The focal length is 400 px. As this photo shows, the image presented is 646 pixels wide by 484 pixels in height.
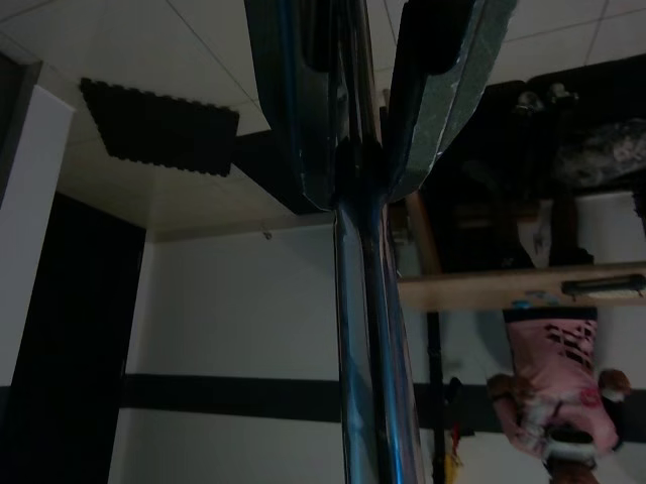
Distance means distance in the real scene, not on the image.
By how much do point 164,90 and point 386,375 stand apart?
1338mm

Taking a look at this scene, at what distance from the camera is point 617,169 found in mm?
1396

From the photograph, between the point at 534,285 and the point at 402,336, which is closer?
the point at 402,336

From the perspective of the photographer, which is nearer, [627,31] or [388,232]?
[388,232]

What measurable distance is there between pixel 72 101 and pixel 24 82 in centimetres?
12.0

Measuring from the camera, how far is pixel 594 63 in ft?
3.614

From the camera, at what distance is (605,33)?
3.314 feet

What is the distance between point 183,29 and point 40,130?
0.493 metres

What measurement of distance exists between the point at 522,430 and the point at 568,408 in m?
0.165

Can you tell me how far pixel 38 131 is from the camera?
3.590 ft

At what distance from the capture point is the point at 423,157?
8.9 cm

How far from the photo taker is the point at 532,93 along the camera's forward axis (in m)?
1.194

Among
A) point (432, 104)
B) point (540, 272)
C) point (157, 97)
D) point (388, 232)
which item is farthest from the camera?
point (157, 97)

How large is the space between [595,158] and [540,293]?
0.597 metres

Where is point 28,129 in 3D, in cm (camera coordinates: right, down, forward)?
(-79.1, -31.8, 107.1)

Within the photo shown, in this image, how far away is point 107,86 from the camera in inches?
47.03

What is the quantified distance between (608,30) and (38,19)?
55.51 inches

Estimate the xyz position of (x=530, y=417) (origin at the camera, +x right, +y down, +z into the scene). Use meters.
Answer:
(0.696, 0.573, 1.335)

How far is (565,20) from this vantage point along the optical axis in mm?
975

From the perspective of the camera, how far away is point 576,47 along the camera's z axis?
3.451 feet

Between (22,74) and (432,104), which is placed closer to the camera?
(432,104)

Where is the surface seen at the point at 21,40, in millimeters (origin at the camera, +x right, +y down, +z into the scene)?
(-782, -537, 1036)

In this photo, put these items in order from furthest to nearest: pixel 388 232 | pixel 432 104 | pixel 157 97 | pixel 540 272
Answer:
pixel 157 97
pixel 540 272
pixel 388 232
pixel 432 104
